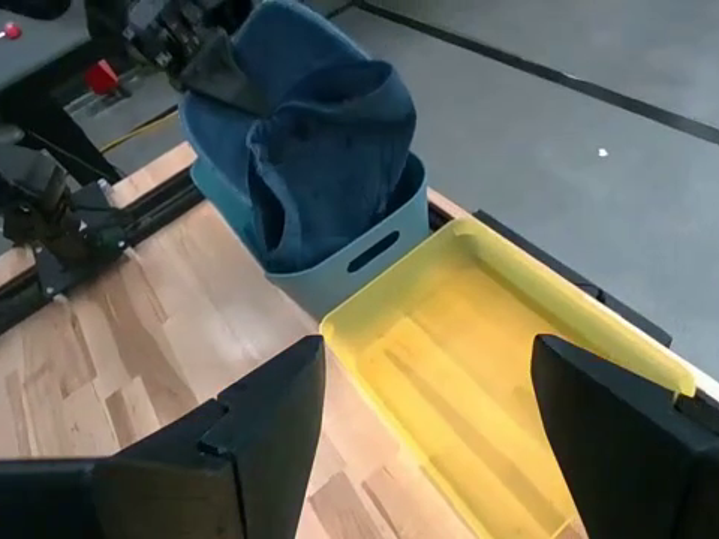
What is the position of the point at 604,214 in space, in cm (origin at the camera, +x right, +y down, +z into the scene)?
(82.5, -18.4, 158.4)

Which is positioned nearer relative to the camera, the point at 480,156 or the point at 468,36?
the point at 480,156

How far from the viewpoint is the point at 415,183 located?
0.480 metres

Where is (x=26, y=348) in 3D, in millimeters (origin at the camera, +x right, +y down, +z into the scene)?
(-438, 104, 666)

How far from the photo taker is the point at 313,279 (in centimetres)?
44.2

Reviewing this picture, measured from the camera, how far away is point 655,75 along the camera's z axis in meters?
1.953

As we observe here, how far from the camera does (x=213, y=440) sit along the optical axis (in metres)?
0.062

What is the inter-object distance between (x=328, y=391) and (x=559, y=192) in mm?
1487

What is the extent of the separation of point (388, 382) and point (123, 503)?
0.447 meters

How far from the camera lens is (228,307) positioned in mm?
604

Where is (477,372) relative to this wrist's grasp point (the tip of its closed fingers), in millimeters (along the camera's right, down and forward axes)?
(93, 78, 344)

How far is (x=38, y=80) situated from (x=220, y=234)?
57.8 cm

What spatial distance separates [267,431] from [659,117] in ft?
7.108

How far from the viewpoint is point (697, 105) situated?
1774 mm

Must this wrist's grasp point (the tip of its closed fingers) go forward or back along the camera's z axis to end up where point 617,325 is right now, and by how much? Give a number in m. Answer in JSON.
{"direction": "forward", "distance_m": 0.280}

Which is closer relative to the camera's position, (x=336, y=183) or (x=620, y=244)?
(x=336, y=183)

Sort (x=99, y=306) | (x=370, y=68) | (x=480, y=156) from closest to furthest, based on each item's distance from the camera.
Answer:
(x=370, y=68) < (x=99, y=306) < (x=480, y=156)

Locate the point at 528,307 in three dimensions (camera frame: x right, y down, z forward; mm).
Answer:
(168, 38, 476)

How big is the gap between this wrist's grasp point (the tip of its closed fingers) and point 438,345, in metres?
0.384

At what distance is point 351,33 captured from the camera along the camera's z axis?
9.948 ft

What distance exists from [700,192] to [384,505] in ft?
5.337

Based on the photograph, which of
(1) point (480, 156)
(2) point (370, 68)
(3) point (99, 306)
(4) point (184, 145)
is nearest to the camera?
(2) point (370, 68)

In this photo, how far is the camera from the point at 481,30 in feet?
8.649

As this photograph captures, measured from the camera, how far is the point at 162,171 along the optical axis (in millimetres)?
846

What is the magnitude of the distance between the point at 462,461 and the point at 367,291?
175 millimetres

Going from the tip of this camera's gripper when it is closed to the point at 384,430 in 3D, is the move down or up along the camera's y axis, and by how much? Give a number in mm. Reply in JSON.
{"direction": "down", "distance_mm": 129}
